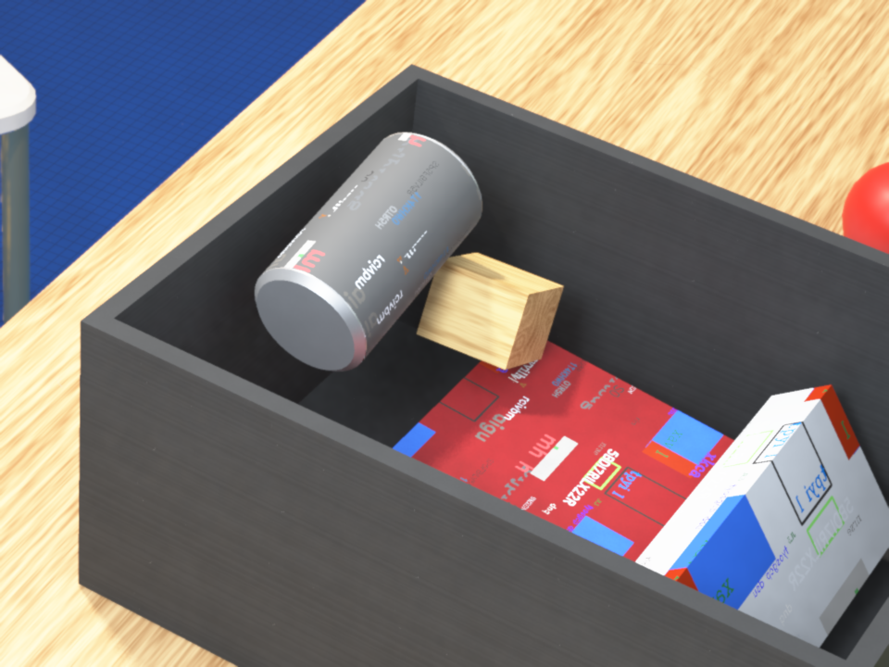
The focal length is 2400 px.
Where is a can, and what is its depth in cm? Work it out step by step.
Pixel: (369, 252)
Opposite edges: (284, 348), (457, 156)
Apparent size = sqrt((457 - 284)^2 + (348 - 156)^2) = 258 px
Real size: about 13.3 cm
Distance = focal length * real size / apparent size = 2400 * 13.3 / 258 = 123.7 cm
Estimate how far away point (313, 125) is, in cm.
159.9
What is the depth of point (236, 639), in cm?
118.7
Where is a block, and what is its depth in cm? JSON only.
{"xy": [490, 310], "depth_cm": 125.2}
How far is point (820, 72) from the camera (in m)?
1.72
